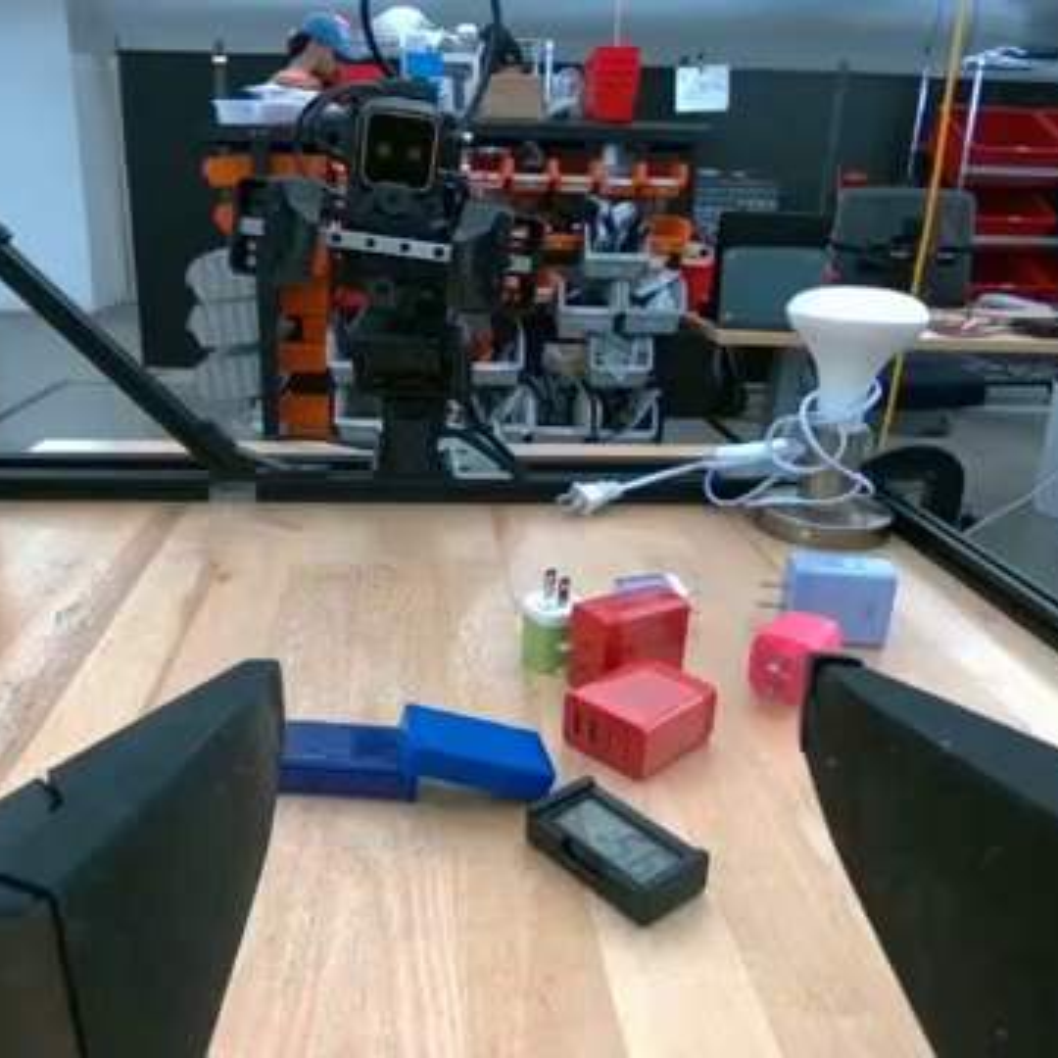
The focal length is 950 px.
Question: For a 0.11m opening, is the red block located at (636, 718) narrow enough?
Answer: Yes

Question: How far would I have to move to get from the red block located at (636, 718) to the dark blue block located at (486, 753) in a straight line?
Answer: 0.070m

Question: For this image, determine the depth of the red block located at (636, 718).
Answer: 0.407m

